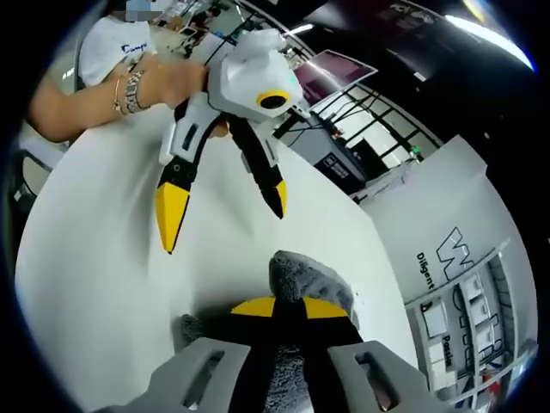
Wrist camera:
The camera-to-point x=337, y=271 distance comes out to 37.6 centimeters.
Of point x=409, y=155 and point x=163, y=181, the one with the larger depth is point x=409, y=155.
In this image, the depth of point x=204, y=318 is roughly 14.0 centimeters.
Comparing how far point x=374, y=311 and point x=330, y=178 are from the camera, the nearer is point x=374, y=311.
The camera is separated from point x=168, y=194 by 12.2 centimeters.
